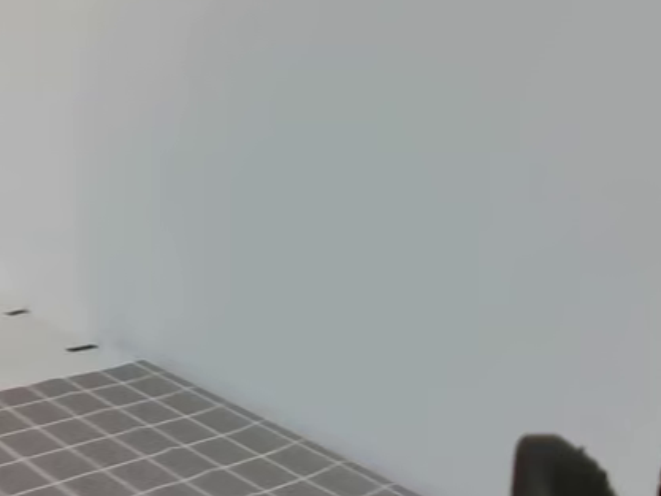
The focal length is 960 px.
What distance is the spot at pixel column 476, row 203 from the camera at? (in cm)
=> 66.7 cm
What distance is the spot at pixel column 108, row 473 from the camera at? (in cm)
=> 68.9 cm
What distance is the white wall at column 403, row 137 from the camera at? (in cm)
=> 70.5 cm
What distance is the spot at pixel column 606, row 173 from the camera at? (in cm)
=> 60.3 cm
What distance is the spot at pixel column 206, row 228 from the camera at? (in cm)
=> 86.7 cm
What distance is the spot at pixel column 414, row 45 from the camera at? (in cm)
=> 69.2 cm
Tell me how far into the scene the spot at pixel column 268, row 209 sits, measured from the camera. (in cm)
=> 80.8 cm
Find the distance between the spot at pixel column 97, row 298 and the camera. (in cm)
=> 100.3 cm
